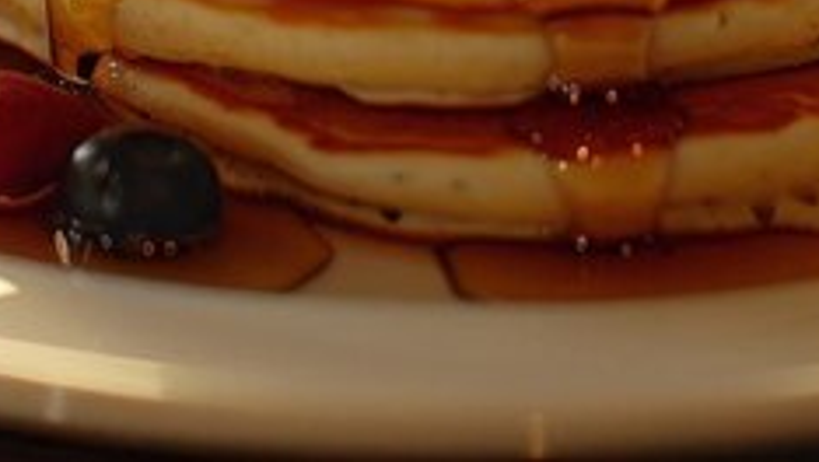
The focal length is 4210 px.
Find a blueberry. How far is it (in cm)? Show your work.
Location: (141, 194)
Edge pixels: (61, 187), (218, 197)
Size in the image = √((218 - 61)² + (197 - 187)²) = 157 px
True size ≈ 1.6 cm
Depth = focal length · true size / size in the image = 4210 · 1.6 / 157 = 42.9 cm
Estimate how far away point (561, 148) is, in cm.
42.9
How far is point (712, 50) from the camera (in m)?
0.442
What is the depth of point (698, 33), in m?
0.440
